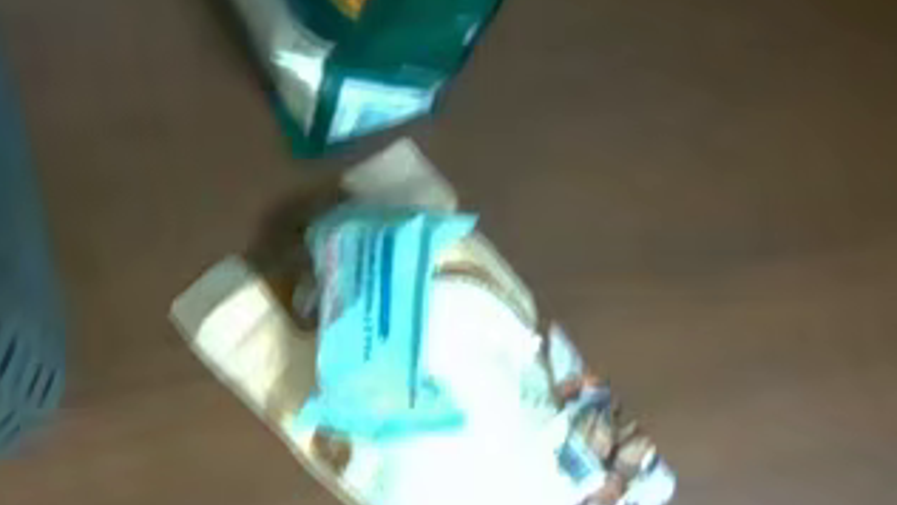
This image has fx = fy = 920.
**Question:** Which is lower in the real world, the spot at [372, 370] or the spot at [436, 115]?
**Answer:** The one that's lower is the spot at [436, 115].

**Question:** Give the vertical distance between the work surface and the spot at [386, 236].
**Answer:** Relative to the work surface, the height of the spot at [386, 236] is 6.8 cm.

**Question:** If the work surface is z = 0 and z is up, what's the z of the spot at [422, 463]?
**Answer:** The spot at [422, 463] is 2.2 cm above the work surface.

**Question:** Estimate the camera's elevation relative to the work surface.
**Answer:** The camera is 46.2 cm above the work surface.

